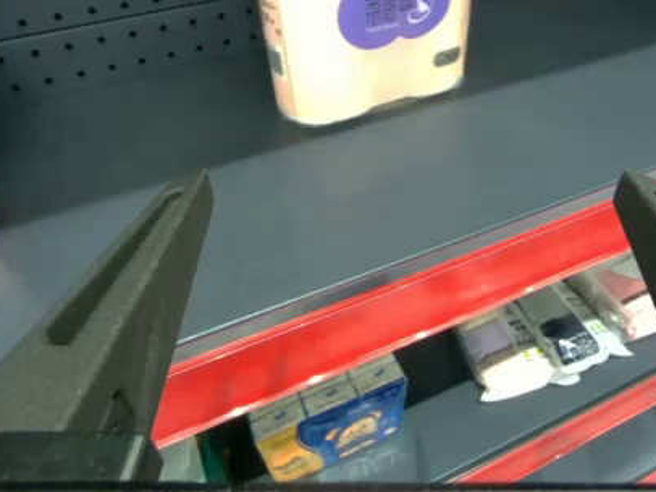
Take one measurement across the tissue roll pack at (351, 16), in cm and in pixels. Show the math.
Actual span: about 15.1 cm
Endpoints: (262, 16), (467, 16)
Apparent span = 467 - 262 = 205 px
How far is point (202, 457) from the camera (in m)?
0.477
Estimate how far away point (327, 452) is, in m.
0.579
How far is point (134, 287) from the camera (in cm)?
9.1
